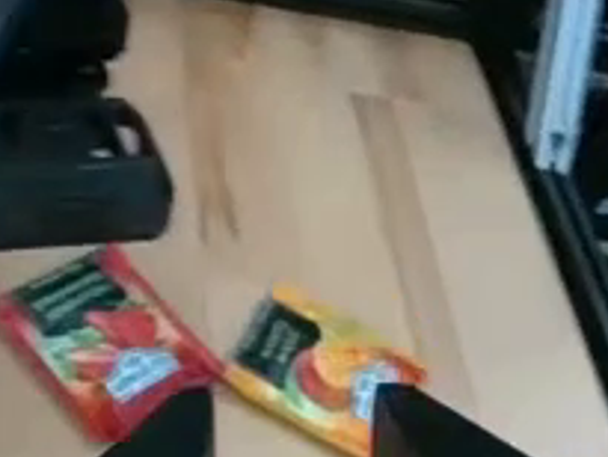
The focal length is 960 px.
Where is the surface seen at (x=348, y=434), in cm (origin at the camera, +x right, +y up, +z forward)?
(1.6, -8.2, 38.4)

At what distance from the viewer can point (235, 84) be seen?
513 millimetres

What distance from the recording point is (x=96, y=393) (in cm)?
35.7

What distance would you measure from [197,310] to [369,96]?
0.20 metres

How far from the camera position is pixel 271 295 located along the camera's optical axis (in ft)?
1.38

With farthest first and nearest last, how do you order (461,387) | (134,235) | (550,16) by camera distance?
(550,16) → (461,387) → (134,235)

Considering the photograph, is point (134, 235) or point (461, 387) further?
point (461, 387)

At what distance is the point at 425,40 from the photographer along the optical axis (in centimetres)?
60.3

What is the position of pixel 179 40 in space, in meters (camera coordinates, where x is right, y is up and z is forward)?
(-0.069, 0.102, 0.521)

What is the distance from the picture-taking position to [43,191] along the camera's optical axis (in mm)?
216

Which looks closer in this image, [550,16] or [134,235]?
[134,235]

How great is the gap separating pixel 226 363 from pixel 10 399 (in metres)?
0.09

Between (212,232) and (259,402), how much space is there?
0.09m

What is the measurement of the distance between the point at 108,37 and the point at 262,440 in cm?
17.8

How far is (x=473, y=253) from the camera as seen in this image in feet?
1.60

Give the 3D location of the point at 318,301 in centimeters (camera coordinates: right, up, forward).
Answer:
(0.5, -3.3, 43.3)

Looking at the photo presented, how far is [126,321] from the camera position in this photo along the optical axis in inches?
15.12

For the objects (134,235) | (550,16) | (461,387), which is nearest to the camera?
(134,235)

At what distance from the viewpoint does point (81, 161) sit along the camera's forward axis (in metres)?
0.22

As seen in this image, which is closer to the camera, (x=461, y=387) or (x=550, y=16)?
(x=461, y=387)

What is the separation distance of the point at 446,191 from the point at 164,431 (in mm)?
432

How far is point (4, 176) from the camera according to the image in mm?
211

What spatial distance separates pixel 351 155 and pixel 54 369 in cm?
21.1
